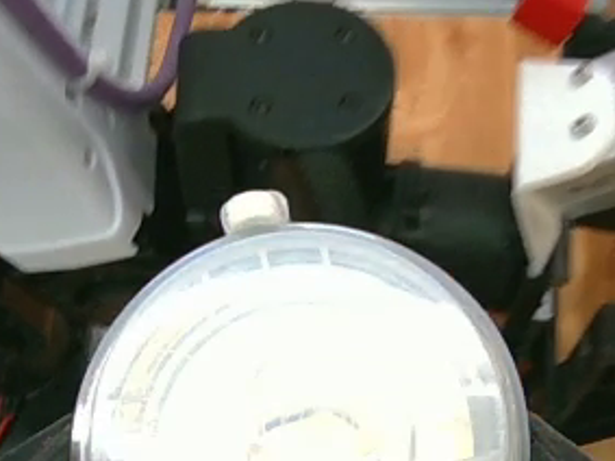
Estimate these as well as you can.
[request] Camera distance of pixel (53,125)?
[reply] About 254 millimeters.
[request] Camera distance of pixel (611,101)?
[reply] About 250 millimeters.
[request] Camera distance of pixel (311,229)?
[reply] About 122 millimeters.
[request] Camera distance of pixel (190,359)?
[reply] About 117 millimeters.
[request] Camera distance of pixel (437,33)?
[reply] About 581 millimeters.
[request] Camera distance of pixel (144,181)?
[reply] About 298 millimeters.
